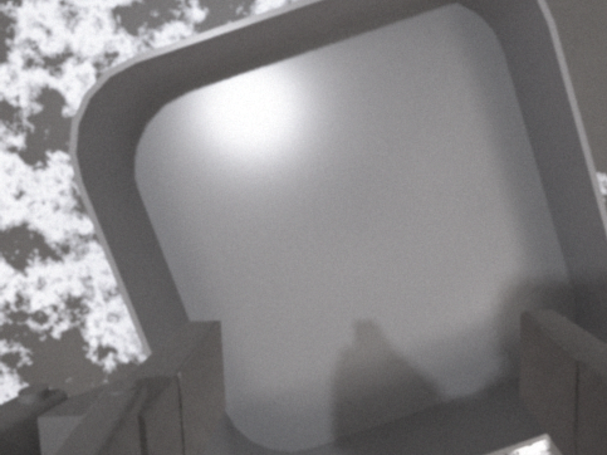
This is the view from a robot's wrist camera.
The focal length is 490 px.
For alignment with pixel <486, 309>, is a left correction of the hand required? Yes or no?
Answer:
no
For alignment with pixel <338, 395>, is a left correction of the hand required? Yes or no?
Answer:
yes
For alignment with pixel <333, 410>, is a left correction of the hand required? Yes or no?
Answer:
yes
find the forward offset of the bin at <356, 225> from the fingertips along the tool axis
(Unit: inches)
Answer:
I'd say 7.6 in.
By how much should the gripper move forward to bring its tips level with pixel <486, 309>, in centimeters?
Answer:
Approximately 19.7 cm.
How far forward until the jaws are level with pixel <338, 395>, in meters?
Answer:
0.193 m more.
